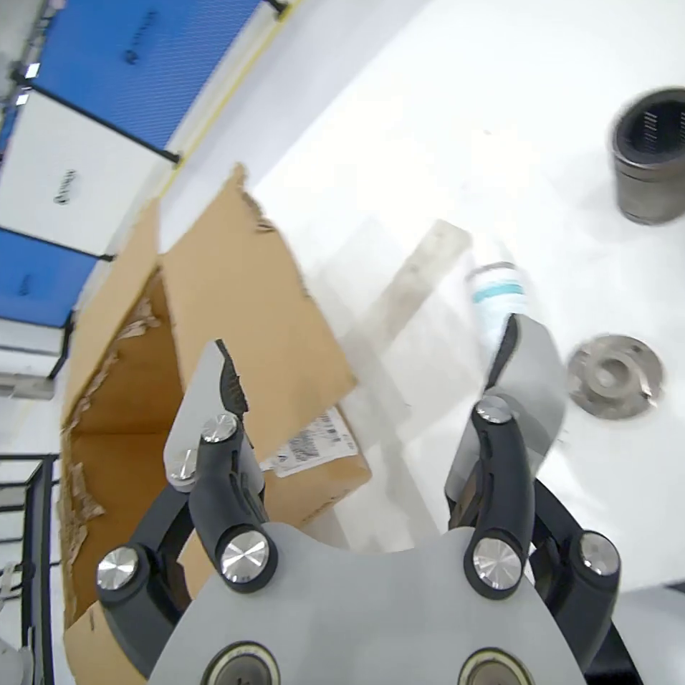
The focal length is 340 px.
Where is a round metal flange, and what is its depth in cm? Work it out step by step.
Location: (614, 374)
Opposite edges: (615, 334), (615, 418)
Span in the image = 418 - 334 = 84 px
Actual span: about 5.5 cm
Distance from the camera = focal length * actual span / span in the image = 340 * 5.5 / 84 = 22.3 cm
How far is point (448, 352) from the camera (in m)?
0.302
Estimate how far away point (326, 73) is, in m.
1.704
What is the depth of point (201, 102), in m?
2.499
